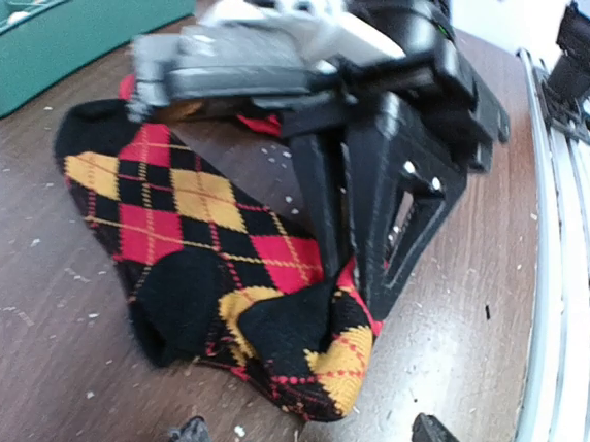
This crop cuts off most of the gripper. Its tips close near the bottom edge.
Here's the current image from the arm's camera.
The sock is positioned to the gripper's left.
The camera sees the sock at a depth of 16.9cm.
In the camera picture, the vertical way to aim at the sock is up.
